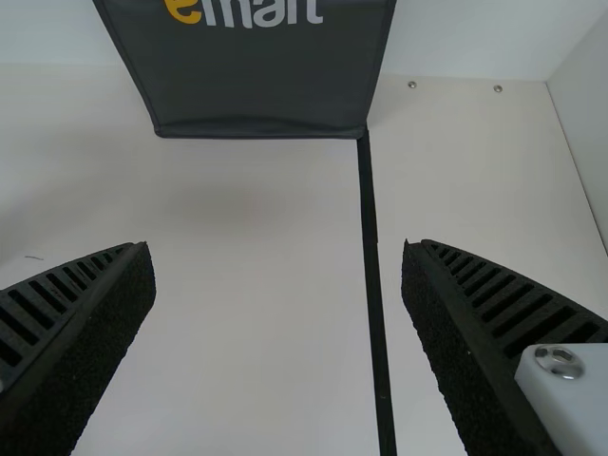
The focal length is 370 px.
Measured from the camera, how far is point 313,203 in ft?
1.612

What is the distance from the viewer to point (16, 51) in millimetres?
555

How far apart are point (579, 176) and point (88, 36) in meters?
0.738

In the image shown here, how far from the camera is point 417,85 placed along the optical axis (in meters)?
0.591

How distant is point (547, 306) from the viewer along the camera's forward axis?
0.078 metres

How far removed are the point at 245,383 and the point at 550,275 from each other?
0.393m

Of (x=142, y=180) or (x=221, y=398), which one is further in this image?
(x=142, y=180)

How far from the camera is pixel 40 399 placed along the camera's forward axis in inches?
2.50

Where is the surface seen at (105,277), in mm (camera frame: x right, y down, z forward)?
(-49, 12, 92)

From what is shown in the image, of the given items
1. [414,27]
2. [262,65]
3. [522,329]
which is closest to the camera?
[522,329]

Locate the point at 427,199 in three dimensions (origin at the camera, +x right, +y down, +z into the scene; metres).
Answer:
(0.166, -0.039, 0.503)

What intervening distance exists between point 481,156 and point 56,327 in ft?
1.865

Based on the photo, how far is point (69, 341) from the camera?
0.239 feet

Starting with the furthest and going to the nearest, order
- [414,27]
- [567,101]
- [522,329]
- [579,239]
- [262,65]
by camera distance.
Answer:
[567,101]
[414,27]
[579,239]
[262,65]
[522,329]

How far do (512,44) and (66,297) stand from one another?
65.2 centimetres

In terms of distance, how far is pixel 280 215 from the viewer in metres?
0.482

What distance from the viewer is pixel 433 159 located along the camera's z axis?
1.743ft

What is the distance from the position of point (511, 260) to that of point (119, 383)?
1.579ft

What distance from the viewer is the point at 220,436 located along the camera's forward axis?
0.374m

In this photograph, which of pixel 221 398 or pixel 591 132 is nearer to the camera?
pixel 221 398

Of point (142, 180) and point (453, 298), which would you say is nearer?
point (453, 298)

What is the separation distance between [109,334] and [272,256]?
0.371 m

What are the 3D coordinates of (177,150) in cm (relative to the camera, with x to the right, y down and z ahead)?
(-17.7, -10.7, 51.8)
